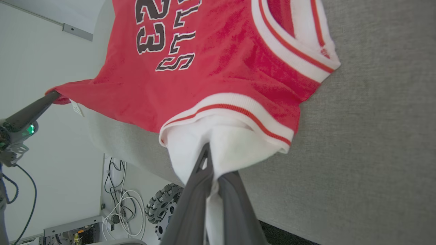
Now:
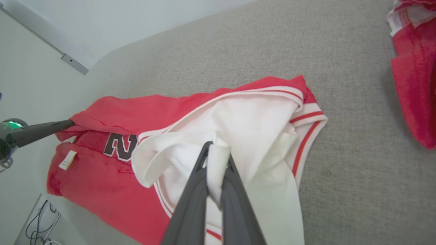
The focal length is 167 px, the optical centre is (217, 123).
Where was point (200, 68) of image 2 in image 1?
out of view
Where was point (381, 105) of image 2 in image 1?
out of view
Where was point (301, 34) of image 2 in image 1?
out of view
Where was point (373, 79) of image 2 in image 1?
out of view
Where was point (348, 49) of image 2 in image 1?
out of view
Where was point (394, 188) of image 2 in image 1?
out of view
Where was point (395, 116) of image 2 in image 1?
out of view
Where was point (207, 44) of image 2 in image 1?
out of view
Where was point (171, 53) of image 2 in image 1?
out of view
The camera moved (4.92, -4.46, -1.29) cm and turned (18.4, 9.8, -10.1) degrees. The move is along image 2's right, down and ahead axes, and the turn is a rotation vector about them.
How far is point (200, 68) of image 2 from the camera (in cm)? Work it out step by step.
Same point in image 1: out of view, so can't triangulate
Estimated depth ≈ 24.3 cm
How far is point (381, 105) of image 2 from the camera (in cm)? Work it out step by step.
Same point in image 1: out of view, so can't triangulate
Estimated depth ≈ 12.8 cm
